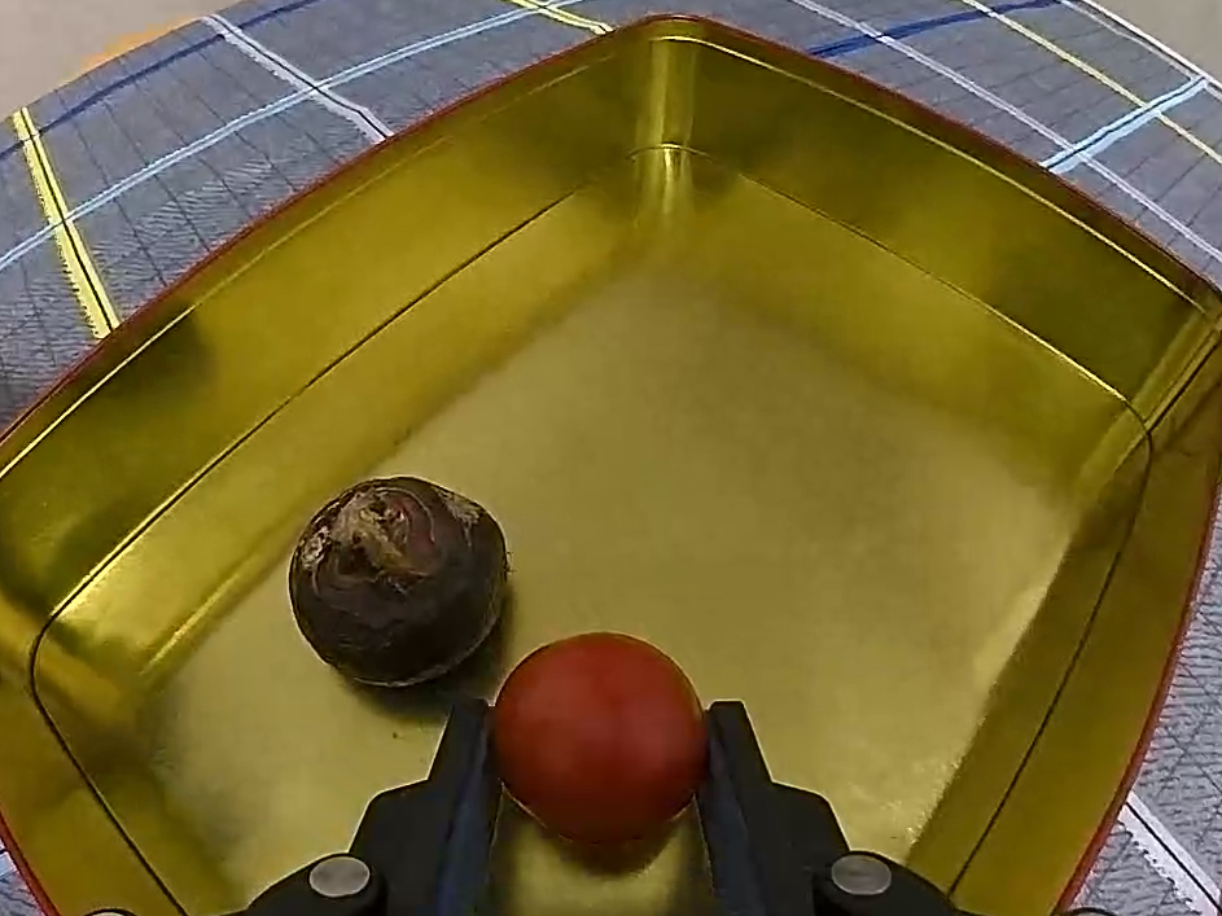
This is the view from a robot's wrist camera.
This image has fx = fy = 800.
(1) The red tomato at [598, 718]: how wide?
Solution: 2.9 centimetres
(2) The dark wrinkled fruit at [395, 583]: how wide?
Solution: 3.8 centimetres
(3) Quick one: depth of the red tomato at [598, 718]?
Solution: 10.1 centimetres
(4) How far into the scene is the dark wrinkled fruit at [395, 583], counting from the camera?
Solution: 12.7 centimetres
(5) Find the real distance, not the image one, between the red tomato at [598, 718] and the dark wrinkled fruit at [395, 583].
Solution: 4.5 centimetres
